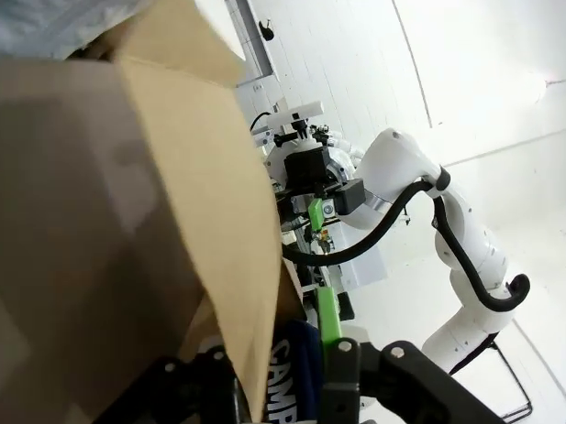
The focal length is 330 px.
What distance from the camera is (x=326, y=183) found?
16.46 inches

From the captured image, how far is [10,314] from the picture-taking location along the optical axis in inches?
4.35

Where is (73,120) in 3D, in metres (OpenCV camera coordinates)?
(-0.142, -0.063, 0.189)

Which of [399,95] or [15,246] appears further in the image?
[399,95]

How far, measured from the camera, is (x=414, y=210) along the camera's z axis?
4025 millimetres

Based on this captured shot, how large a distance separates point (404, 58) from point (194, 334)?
406.3 centimetres

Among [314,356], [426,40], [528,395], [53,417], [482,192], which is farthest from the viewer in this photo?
[482,192]

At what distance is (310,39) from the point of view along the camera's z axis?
3.508 metres

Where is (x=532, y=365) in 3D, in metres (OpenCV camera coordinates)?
(2.318, 1.418, 2.206)

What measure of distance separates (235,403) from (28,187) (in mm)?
152

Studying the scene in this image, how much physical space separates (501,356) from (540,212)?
274.1 cm

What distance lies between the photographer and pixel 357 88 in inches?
145.66

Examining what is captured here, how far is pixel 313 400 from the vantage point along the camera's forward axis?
25.8 centimetres

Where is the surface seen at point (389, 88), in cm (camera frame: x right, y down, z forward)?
(127.4, -148.8, 365.7)

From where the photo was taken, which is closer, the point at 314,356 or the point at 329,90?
the point at 314,356

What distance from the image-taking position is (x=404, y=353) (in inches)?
3.87

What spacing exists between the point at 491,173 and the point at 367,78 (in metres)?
2.118

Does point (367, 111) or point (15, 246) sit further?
point (367, 111)

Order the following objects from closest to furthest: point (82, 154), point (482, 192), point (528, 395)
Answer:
point (82, 154) → point (528, 395) → point (482, 192)

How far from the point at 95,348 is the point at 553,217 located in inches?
212.68

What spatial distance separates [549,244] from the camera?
3339 millimetres

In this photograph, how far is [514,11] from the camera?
9.766 feet

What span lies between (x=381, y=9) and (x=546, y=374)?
422.9cm
